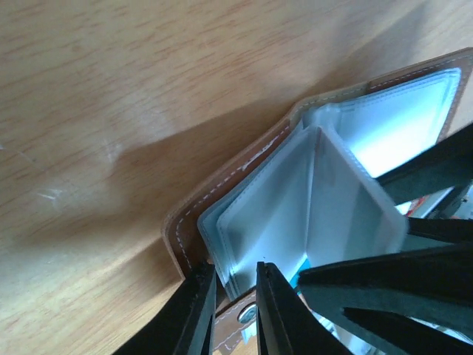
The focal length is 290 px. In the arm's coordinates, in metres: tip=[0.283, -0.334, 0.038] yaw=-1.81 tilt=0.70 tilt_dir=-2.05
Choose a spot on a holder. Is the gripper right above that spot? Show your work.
Holder: pixel (250, 214)
Spot straight below the gripper: (216, 256)
Offset right in the picture ≈ 0.018 m
Offset up in the picture ≈ 0.008 m
Picture right, in the arm's axes = (cos(yaw), sin(yaw)) = (cos(-1.81), sin(-1.81)) = (-0.237, -0.972)
Picture up, in the arm's axes = (-sin(yaw), cos(yaw)) = (0.972, -0.237)
Move = offset right × picture right + offset up × picture up = 0.018 × (-0.237, -0.972) + 0.008 × (0.972, -0.237) = (0.004, -0.019) m
New position = tip + move = (0.283, -0.334) + (0.004, -0.019) = (0.287, -0.353) m
Length of the move = √(0.004² + (-0.019)²) = 0.019 m
Lined up (within 0.02 m)? 0.019 < 0.02, so yes
